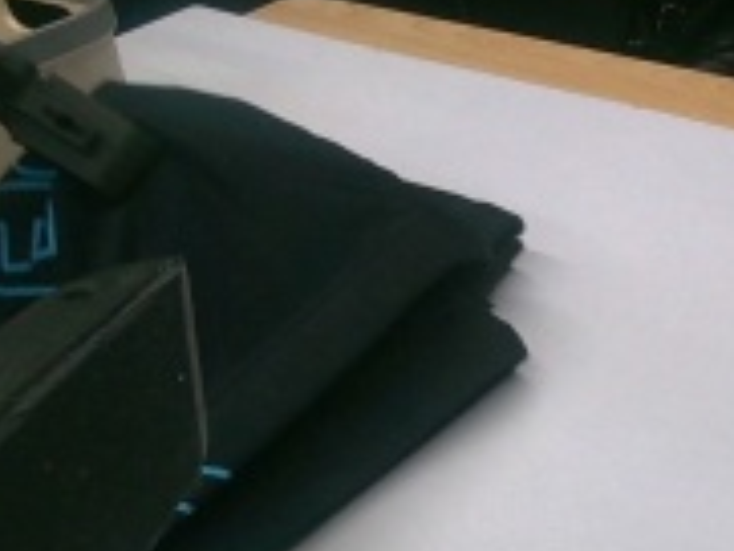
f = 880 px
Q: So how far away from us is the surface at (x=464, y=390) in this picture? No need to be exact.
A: ~0.31 m
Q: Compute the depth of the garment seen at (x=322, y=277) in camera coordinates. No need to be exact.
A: ~0.33 m
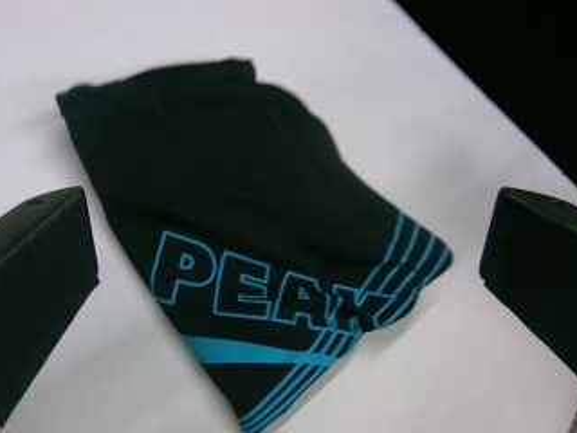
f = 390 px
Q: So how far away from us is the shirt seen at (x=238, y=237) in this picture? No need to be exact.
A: ~0.23 m
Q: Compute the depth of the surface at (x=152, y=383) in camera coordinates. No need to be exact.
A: ~0.18 m
